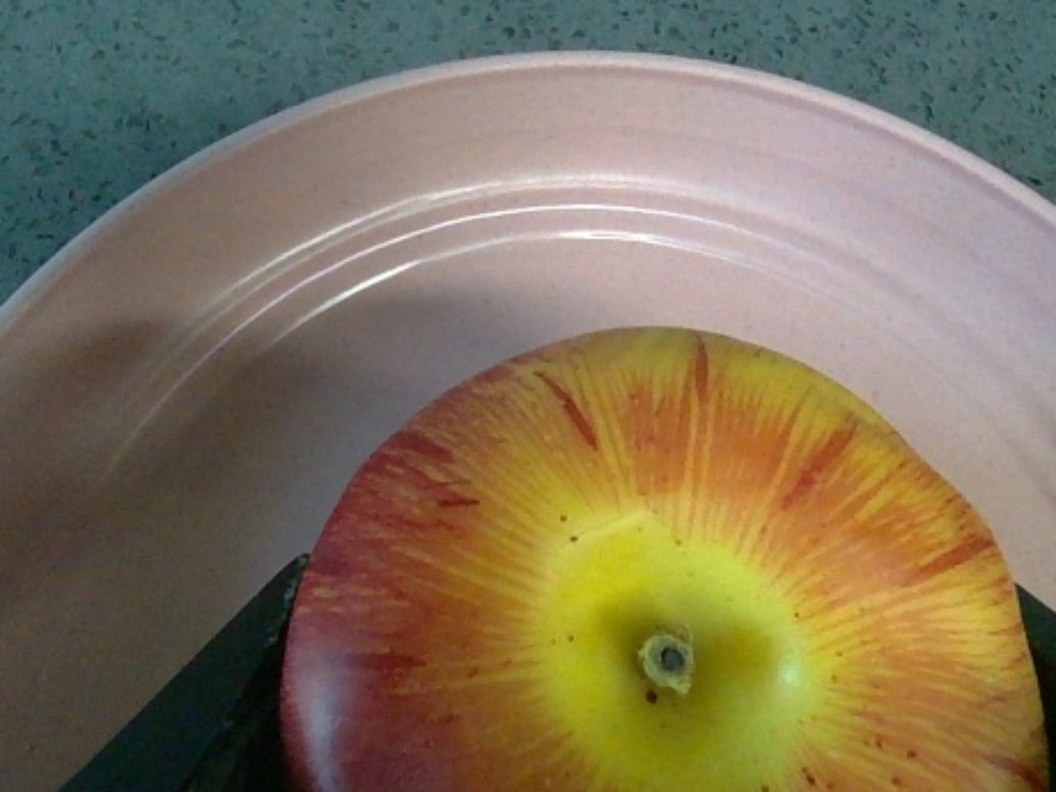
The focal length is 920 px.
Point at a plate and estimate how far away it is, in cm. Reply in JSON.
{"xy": [154, 425], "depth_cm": 13.5}
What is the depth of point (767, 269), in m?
0.15
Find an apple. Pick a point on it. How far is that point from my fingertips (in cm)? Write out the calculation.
Where the fingertips would meet: at (615, 569), depth: about 10.2 cm
Apple: at (655, 637), depth: about 7.2 cm
Ahead = object depth - fingertip depth = 7.2 - 10.2 = -3.0 cm
Right of the fingertips: about 0.1 cm
Down from the fingertips: about -0.1 cm
Total distance = sqrt(ahead^2 + right^2 + down^2) = sqrt((-3.0)^2 + 0.1^2 + (-0.1)^2) = 3.0 cm
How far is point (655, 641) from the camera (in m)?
0.07
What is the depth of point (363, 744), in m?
0.07
